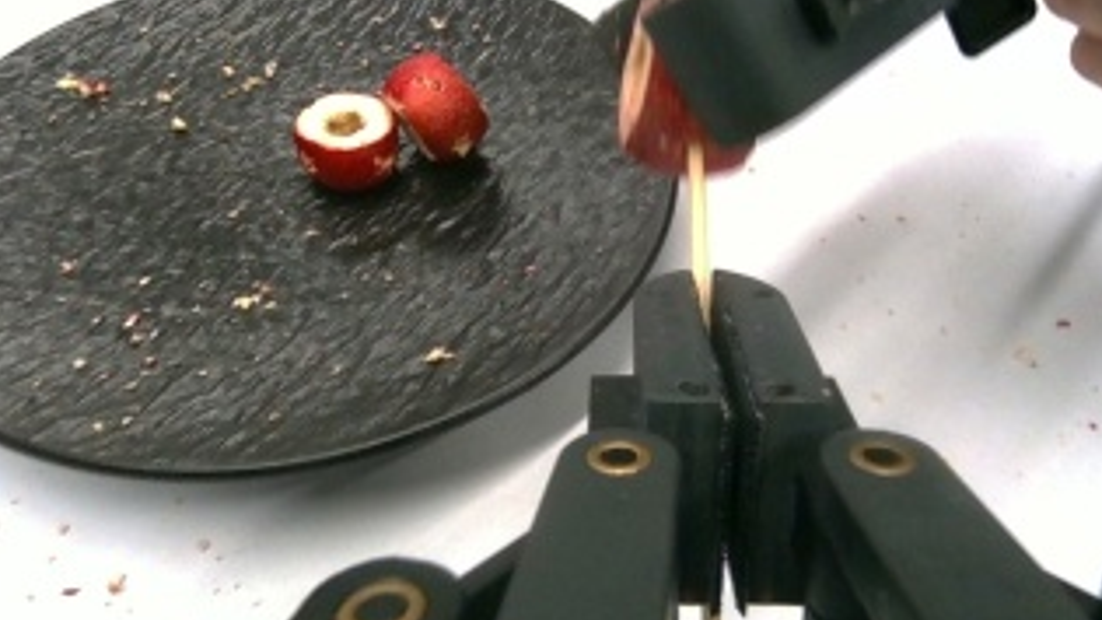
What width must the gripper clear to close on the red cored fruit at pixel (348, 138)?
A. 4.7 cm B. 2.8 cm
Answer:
B.
